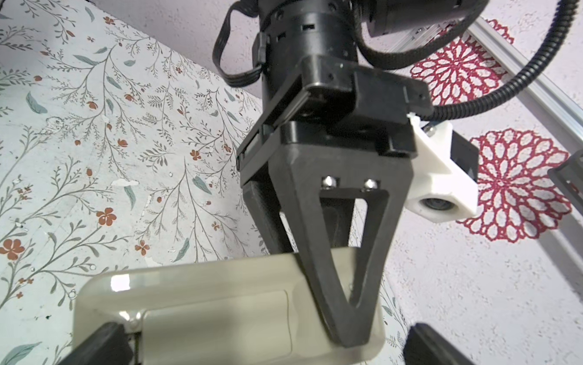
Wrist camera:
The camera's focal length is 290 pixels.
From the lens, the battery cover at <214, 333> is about 10.7 cm away.
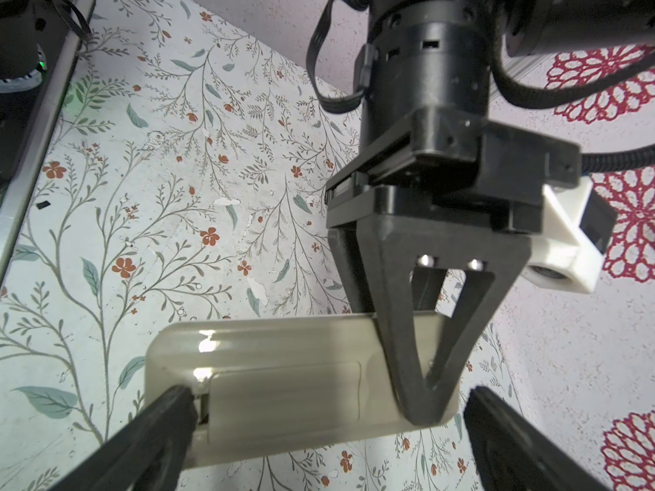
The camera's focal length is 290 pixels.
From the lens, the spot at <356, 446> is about 30.9 cm away.
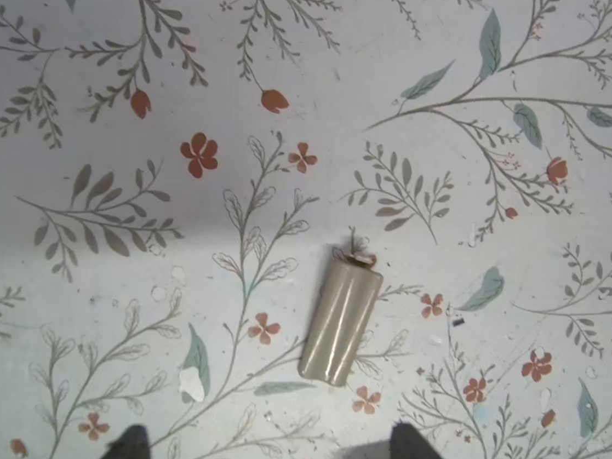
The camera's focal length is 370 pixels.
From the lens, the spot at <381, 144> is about 17.5 cm away.
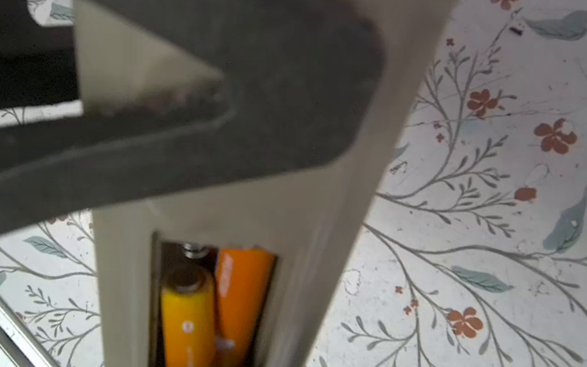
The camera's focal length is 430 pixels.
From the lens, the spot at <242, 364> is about 9.2 cm away.
